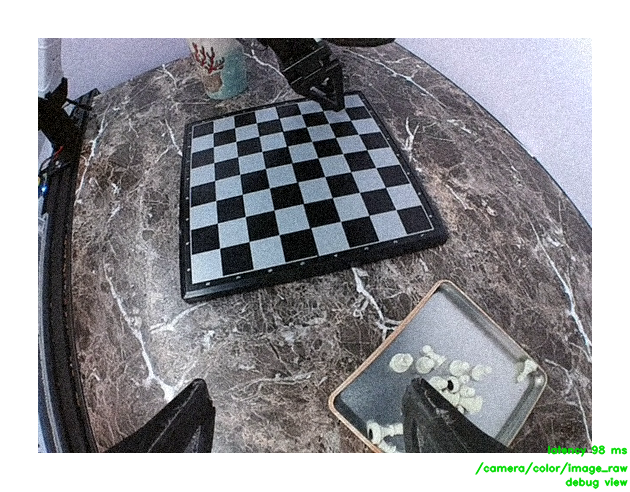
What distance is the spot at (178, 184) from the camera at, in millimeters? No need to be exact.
Around 363 millimetres.
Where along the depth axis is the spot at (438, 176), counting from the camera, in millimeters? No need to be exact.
The depth is 353 millimetres.
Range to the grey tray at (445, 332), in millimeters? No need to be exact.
The camera is 259 millimetres from the grey tray at (445, 332).
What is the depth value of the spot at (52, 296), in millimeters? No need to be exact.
It's about 290 millimetres away.
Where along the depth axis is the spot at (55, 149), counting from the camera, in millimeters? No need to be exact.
Somewhere near 415 millimetres.
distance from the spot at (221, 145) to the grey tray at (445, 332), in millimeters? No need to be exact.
About 351 millimetres apart.
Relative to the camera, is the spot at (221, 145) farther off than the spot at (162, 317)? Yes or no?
yes
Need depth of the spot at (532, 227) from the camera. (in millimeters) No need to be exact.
I'd estimate 312 millimetres.
